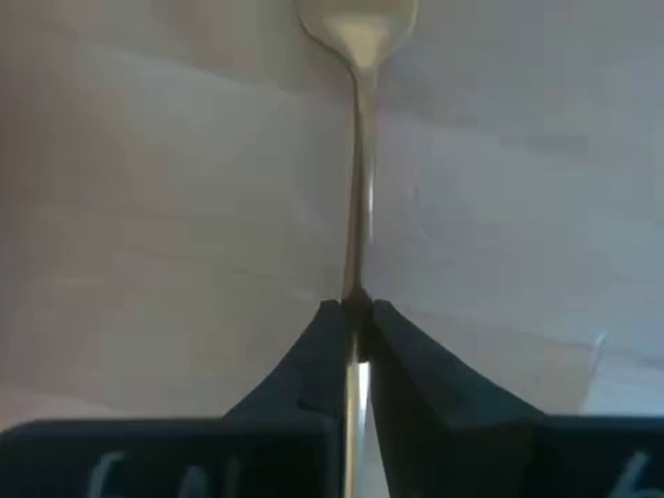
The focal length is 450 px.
<question>Distance of the metal spoon located at (356, 33) from the lens?
a) 7 centimeters
b) 11 centimeters
c) 3 centimeters
d) 4 centimeters</question>
<answer>b) 11 centimeters</answer>
<question>Work out how far point (213, 222) is from the camera's viewpoint.
a) 12 centimeters
b) 8 centimeters</question>
<answer>a) 12 centimeters</answer>
<question>what depth is point (90, 354) at
a) 7 centimeters
b) 13 centimeters
c) 4 centimeters
d) 23 centimeters</question>
<answer>b) 13 centimeters</answer>
<question>Are the camera and point (414, 33) less than 9 centimeters apart?
a) Yes
b) No</question>
<answer>b) No</answer>
<question>Guess how far point (634, 293) is from the lens.
a) 13 centimeters
b) 53 centimeters
c) 26 centimeters</question>
<answer>a) 13 centimeters</answer>
<question>Estimate the distance from the camera to point (437, 282).
a) 13 centimeters
b) 22 centimeters</question>
<answer>a) 13 centimeters</answer>
<question>Taking depth into account, what's the distance between point (90, 354) and the metal spoon located at (356, 33)?
a) 4 centimeters
b) 12 centimeters
c) 19 centimeters
d) 7 centimeters</question>
<answer>b) 12 centimeters</answer>
